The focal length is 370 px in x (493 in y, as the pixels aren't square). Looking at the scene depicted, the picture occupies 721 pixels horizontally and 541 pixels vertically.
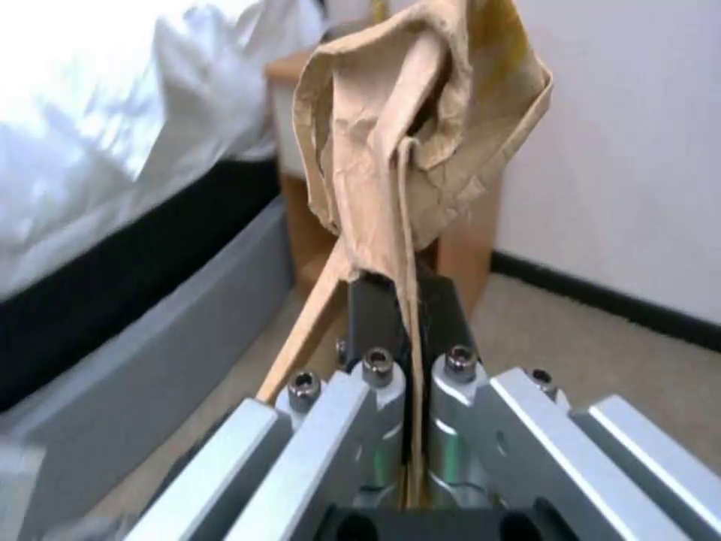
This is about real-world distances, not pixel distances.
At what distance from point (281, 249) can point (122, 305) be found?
1.167ft

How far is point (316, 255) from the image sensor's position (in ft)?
3.104

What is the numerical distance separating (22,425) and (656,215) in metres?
1.110

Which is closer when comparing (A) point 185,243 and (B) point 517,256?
(A) point 185,243

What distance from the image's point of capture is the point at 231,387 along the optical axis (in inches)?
30.67

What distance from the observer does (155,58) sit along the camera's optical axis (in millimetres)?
483

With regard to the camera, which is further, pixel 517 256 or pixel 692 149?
pixel 517 256

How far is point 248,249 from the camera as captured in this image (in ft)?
2.611

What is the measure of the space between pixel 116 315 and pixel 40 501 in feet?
0.762

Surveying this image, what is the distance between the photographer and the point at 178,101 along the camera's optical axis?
0.527m

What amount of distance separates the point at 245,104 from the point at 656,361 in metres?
0.932

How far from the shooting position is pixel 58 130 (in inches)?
19.12

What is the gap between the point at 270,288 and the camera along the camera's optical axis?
34.87 inches

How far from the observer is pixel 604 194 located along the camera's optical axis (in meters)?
0.744

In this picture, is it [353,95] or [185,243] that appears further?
[185,243]

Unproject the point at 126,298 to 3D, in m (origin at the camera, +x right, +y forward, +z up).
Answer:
(-0.408, 0.632, -0.035)

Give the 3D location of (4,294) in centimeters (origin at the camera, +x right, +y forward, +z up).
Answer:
(-48.0, 48.9, -2.3)

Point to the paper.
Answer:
(405, 135)
